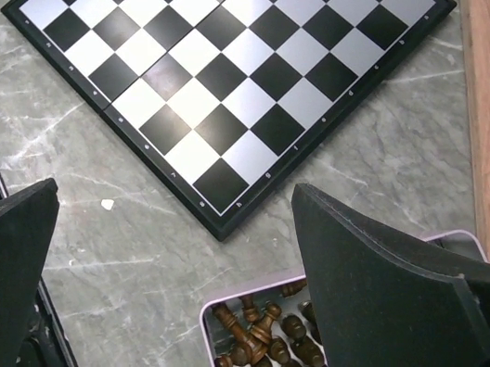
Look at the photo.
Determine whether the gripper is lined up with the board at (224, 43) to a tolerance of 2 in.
No.
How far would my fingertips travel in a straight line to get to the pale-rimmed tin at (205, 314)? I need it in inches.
It measures 6.8 in.
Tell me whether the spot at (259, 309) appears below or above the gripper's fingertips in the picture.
The spot at (259, 309) appears below the gripper's fingertips in the picture.
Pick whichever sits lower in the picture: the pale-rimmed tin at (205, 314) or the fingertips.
In the picture, the pale-rimmed tin at (205, 314) appears lower than the fingertips.
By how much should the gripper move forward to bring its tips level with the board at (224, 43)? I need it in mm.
201 mm or so.
